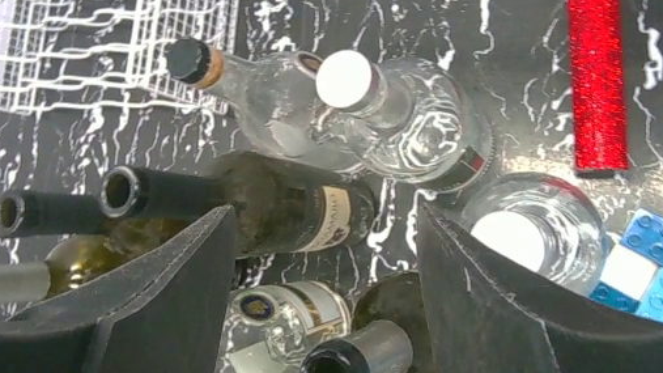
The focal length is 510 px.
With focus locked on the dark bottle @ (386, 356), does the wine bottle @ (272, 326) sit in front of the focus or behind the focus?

Behind the focus.

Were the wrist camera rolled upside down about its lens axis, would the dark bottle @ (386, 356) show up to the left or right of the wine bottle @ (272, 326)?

Left.

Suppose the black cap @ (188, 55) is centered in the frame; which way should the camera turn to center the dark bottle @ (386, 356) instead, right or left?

Right.

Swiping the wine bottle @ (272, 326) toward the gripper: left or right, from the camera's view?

Right.

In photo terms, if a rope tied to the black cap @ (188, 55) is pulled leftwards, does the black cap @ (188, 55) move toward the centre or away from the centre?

Away from the centre.

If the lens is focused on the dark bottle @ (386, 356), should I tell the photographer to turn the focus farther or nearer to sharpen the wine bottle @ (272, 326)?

Farther.

